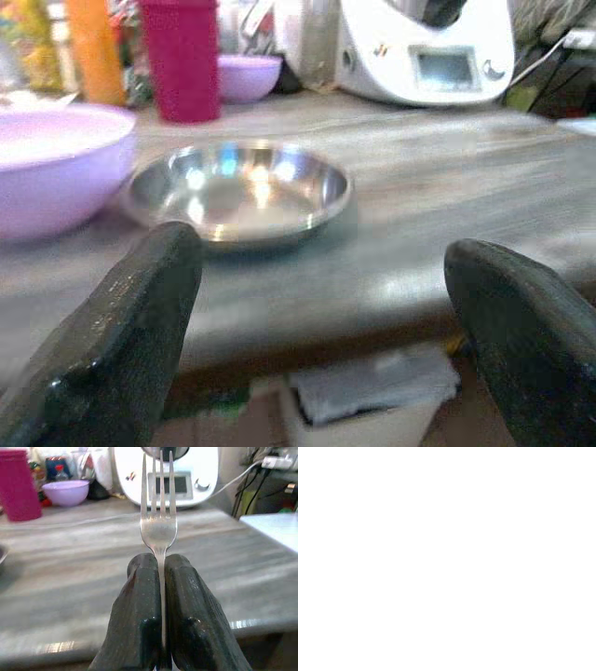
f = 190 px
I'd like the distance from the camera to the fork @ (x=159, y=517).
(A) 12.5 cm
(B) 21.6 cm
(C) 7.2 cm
A
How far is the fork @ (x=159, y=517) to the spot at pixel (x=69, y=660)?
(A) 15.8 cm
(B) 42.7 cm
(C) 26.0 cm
A
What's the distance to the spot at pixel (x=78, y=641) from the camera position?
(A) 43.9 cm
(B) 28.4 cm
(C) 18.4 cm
C
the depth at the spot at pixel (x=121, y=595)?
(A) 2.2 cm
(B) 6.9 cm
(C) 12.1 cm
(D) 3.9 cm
B
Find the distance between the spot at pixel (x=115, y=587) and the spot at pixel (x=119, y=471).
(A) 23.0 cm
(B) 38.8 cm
B
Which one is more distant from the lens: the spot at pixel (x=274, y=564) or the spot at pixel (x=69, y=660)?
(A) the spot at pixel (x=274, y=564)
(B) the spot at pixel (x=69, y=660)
A
